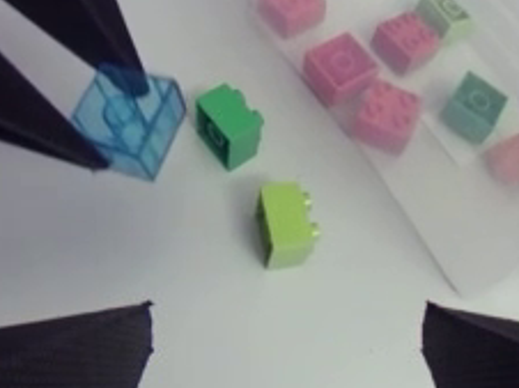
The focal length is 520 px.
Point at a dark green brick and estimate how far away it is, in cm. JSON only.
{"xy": [228, 122], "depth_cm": 25.5}
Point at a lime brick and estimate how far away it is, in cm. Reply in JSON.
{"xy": [290, 221], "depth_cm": 23.5}
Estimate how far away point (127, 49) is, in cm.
17.2
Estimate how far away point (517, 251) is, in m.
0.20
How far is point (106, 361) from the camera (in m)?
0.09
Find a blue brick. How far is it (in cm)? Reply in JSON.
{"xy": [136, 122], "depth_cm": 17.1}
